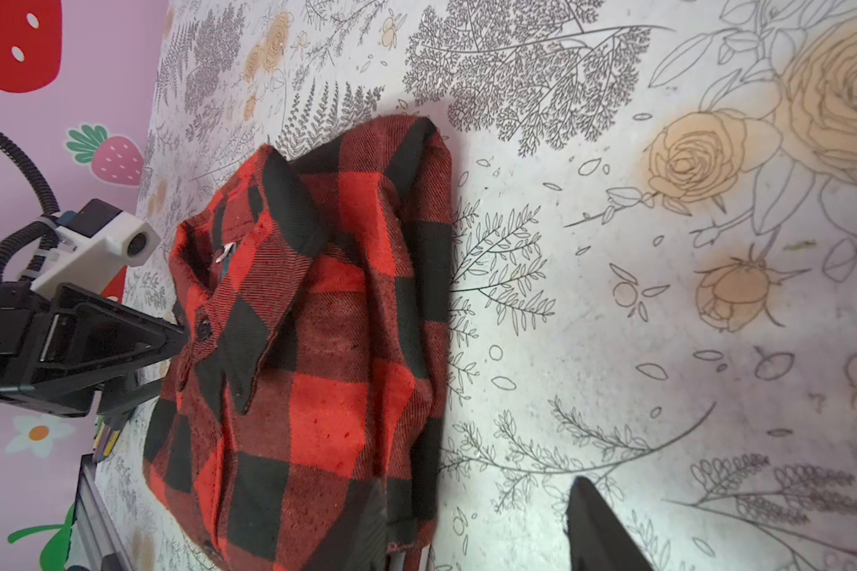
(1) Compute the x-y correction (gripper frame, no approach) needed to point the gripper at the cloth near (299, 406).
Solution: Left: 7.3 centimetres, then down: 4.1 centimetres.
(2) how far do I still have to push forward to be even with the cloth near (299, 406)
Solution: 7.2 centimetres.
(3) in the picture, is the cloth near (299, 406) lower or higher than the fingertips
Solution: Higher.
